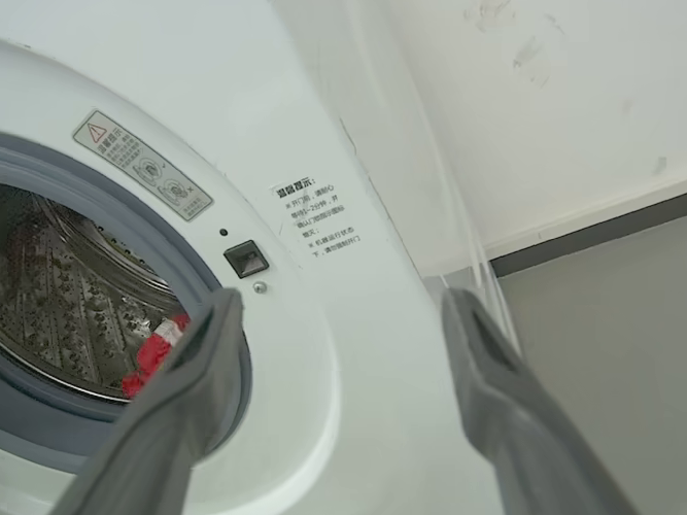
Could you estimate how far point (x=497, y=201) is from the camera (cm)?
Around 90.1 centimetres
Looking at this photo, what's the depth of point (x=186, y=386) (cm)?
Around 8.2 centimetres
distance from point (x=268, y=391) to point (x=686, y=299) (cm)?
Around 66.0 centimetres
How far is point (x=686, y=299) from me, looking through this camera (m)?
Around 0.735 metres
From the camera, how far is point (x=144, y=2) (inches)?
Around 9.1 inches
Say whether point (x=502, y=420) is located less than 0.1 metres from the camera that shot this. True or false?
True
